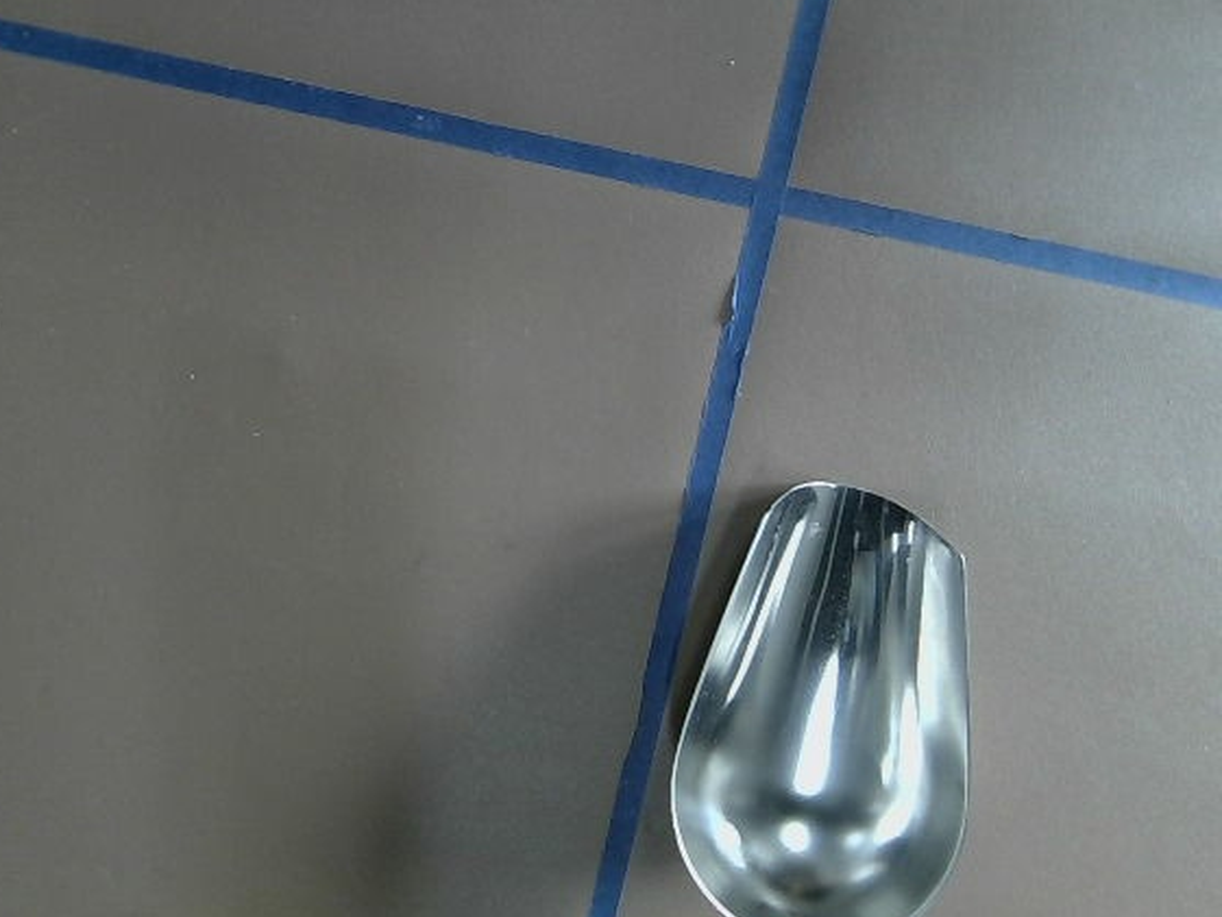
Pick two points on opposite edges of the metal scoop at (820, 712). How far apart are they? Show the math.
Physical size ≈ 9.5 cm
Edge pixels: (689, 712), (966, 712)
Size in the image = 966 − 689 = 277 px
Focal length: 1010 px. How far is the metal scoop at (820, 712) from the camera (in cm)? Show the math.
Distance = focal length × physical size / size in the image = 1010 × 9.5 / 277 = 34.6 cm
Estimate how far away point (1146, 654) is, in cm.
36.6
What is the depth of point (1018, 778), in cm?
37.1
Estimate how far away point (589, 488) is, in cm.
36.0
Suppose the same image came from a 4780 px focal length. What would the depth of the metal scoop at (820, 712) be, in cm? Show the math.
Distance = focal length × physical size / size in the image = 4780 × 9.5 / 277 = 163.9 cm
